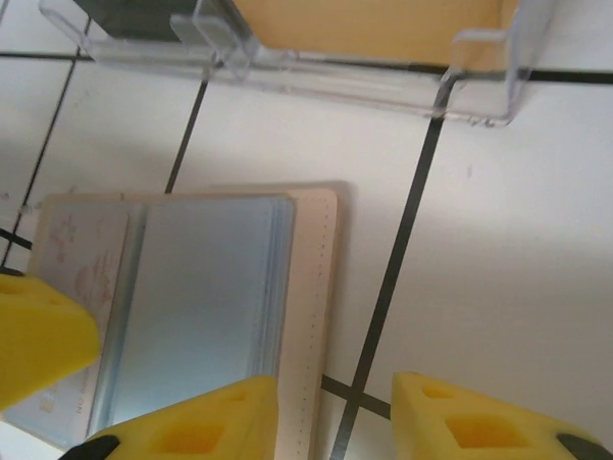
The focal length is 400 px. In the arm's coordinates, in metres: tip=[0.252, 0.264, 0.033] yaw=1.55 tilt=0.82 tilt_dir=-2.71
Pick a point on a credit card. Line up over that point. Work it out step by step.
Credit card: pixel (81, 265)
Going straight down, the gripper lands at: (369, 386)
Gap right in the picture ≈ -0.121 m
Gap up in the picture ≈ 0.045 m
Picture right, in the arm's axes = (cos(yaw), sin(yaw)) = (cos(1.55), sin(1.55)) = (0.021, 1.000)
Picture up, in the arm's axes = (-sin(yaw), cos(yaw)) = (-1.000, 0.021)
Move = gap right × picture right + gap up × picture up = -0.121 × (0.021, 1.000) + 0.045 × (-1.000, 0.021) = (-0.048, -0.120) m
New position = tip + move = (0.252, 0.264) + (-0.048, -0.120) = (0.204, 0.144) m
Length of the move = √((-0.048)² + (-0.120)²) = 0.129 m
Lined up to begin with (within 0.02 m)? 0.129 ≥ 0.02, so no
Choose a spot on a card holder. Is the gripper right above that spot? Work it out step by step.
Card holder: pixel (209, 303)
Going straight down, the gripper lands at: (369, 386)
Gap right in the picture ≈ -0.052 m
Gap up in the picture ≈ 0.026 m
Picture right, in the arm's axes = (cos(yaw), sin(yaw)) = (cos(1.55), sin(1.55)) = (0.021, 1.000)
Picture up, in the arm's axes = (-sin(yaw), cos(yaw)) = (-1.000, 0.021)
Move = gap right × picture right + gap up × picture up = -0.052 × (0.021, 1.000) + 0.026 × (-1.000, 0.021) = (-0.027, -0.051) m
New position = tip + move = (0.252, 0.264) + (-0.027, -0.051) = (0.225, 0.213) m
Length of the move = √((-0.027)² + (-0.051)²) = 0.058 m
Lined up (within 0.02 m)? 0.058 ≥ 0.02, so no
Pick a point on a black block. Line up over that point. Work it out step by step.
Black block: pixel (133, 12)
Going straight down, the gripper lands at: (369, 386)
Gap right in the picture ≈ -0.089 m
Gap up in the picture ≈ 0.148 m
Picture right, in the arm's axes = (cos(yaw), sin(yaw)) = (cos(1.55), sin(1.55)) = (0.021, 1.000)
Picture up, in the arm's axes = (-sin(yaw), cos(yaw)) = (-1.000, 0.021)
Move = gap right × picture right + gap up × picture up = -0.089 × (0.021, 1.000) + 0.148 × (-1.000, 0.021) = (-0.150, -0.086) m
New position = tip + move = (0.252, 0.264) + (-0.150, -0.086) = (0.102, 0.178) m
Length of the move = √((-0.150)² + (-0.086)²) = 0.173 m
Lined up to begin with (within 0.02 m)? 0.173 ≥ 0.02, so no
